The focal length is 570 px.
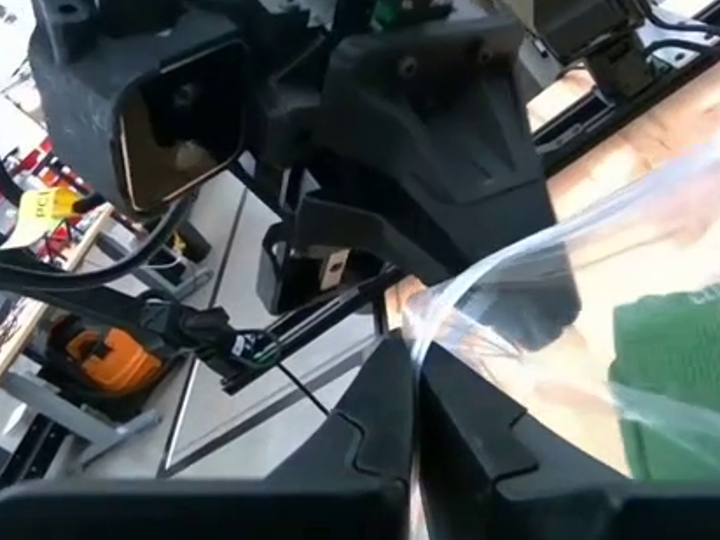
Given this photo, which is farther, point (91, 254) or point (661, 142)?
point (91, 254)

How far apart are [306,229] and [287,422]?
6.818 ft

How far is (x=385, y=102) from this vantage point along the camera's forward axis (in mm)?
138

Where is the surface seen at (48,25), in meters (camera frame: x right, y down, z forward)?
(-0.073, -0.058, 0.132)

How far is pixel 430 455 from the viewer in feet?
0.284

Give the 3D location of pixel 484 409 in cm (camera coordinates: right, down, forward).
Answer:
(1.7, 1.9, 7.5)

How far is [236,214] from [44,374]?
6.044 ft

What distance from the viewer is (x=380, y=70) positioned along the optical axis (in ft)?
0.444

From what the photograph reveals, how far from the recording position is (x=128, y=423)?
3.159 m

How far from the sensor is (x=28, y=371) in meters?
3.041

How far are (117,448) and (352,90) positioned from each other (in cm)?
339.4

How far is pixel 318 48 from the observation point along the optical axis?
0.515 ft

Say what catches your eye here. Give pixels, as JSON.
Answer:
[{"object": "bandage", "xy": [717, 373]}]

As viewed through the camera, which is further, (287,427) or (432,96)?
(287,427)

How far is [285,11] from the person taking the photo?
15.1cm

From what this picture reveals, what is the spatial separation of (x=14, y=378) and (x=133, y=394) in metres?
0.670

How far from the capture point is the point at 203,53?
14.5cm

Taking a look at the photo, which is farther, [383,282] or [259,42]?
[383,282]
